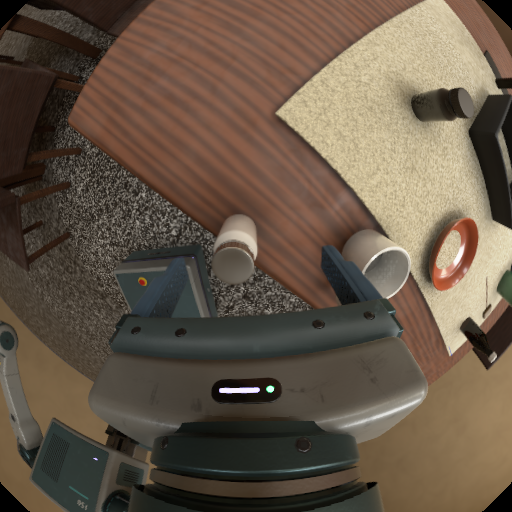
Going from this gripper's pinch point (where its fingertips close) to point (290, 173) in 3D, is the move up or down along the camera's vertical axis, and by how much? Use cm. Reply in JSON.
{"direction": "up", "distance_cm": 9.8}

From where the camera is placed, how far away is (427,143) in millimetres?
180

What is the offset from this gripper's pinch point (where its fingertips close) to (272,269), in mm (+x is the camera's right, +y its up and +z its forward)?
(24, -13, 109)

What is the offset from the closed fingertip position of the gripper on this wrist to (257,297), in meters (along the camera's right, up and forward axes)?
(0.011, -0.248, 1.076)

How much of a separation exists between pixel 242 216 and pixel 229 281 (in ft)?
0.285

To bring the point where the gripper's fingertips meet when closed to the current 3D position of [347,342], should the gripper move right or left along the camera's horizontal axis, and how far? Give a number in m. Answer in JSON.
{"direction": "right", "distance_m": 0.032}

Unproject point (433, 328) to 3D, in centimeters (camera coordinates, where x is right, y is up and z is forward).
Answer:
(45.1, -18.4, 36.3)

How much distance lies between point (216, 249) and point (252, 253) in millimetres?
31

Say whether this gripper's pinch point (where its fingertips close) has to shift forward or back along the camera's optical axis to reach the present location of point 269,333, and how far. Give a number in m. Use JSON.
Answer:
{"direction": "back", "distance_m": 0.097}

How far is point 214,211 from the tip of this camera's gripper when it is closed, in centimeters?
10.4

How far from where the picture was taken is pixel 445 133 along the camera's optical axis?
16.8 cm

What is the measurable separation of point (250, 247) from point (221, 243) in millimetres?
26

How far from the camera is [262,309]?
128.4cm

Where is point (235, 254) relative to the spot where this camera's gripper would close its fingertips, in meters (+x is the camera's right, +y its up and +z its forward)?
(-0.014, 0.006, -0.001)

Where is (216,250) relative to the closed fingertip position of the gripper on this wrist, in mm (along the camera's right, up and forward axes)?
(-31, 10, 7)

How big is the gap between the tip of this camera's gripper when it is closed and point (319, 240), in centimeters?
12.7

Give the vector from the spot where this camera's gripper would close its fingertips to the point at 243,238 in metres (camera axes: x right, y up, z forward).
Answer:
(-0.009, 0.021, 0.018)

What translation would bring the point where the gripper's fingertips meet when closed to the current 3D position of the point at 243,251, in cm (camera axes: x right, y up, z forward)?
(-0.8, 0.9, -0.2)

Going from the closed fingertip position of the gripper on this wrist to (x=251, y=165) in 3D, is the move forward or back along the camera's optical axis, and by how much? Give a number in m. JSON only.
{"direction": "forward", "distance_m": 0.050}

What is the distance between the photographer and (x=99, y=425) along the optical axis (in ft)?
5.209
